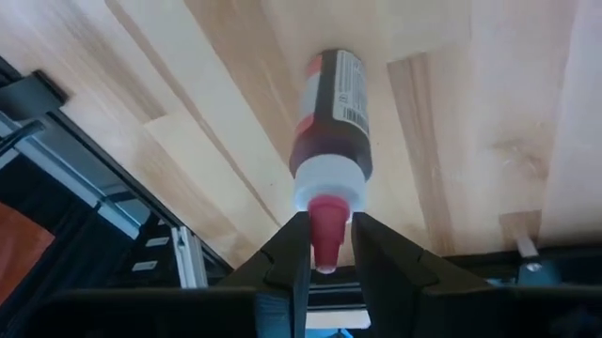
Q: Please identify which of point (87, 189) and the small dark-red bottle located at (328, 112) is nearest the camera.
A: The small dark-red bottle located at (328, 112) is closest.
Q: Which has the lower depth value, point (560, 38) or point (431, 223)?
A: Closer: point (560, 38)
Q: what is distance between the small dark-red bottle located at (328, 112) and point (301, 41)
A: It comes to 65 millimetres.
